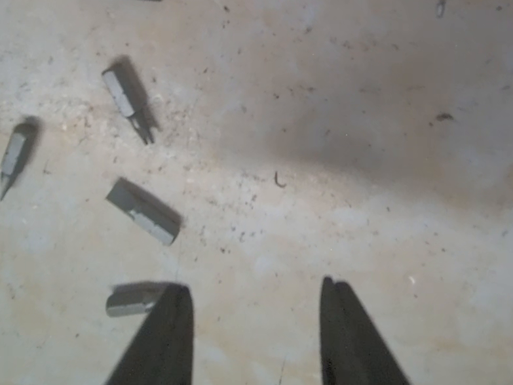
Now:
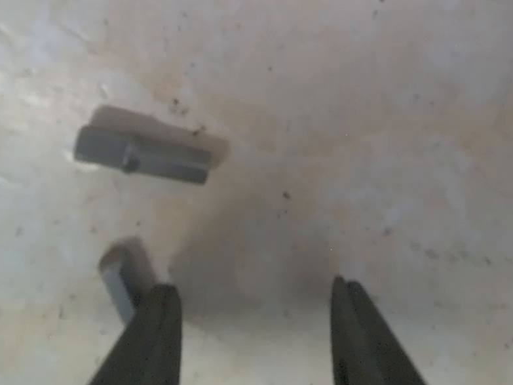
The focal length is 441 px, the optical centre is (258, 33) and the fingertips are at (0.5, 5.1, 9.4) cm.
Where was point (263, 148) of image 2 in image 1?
out of view
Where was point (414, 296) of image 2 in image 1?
[341, 85]
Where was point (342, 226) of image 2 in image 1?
[273, 29]
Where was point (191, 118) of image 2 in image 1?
out of view
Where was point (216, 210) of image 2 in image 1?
[178, 27]
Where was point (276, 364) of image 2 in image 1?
[246, 154]
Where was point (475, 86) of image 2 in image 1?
out of view
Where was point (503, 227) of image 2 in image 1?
[401, 15]
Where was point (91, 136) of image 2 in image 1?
out of view
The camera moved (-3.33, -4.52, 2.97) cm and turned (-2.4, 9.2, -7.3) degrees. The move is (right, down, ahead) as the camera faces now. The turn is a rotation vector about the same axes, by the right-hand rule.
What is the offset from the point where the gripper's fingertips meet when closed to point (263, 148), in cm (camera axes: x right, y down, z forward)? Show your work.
Match in image 1: out of view, so can't triangulate
Estimated depth ≈ 8.8 cm
Right of the camera ≈ 0.1 cm
Down from the camera ≈ 2.1 cm
Offset = (right, down, depth) - fingertips = (0.1, 2.1, 8.8) - (0.5, 5.1, 9.4) = (-0.4, -3.0, -0.6) cm
Would closing now pinch that exact spot? no
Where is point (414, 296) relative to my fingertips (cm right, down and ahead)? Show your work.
Match in image 1: (341, 85)
Lens distortion: small
Corrected for the turn = (341, 85) rotated by (2.4, -9.2, 7.3) degrees = (263, 71)
Disparity in y = 71 - 296 = -225 px
Pixels from centre = 71 - 33 = 38 px
Depth = (focal length * move down - pixels from centre * move ahead) / disparity = (441 * (-4.52) - 38 * 2.97) / (-225) = (-1993.32 - 112.86) / (-225) = -2106.18 / (-225) = 9.4 cm
Right of the camera ≈ 3.3 cm
Down from the camera ≈ 5.2 cm
Offset = (right, down, depth) - fingertips = (3.3, 5.2, 9.4) - (0.5, 5.1, 9.4) = (2.8, 0.1, 0.0) cm
Would closing now pinch that exact spot? maybe
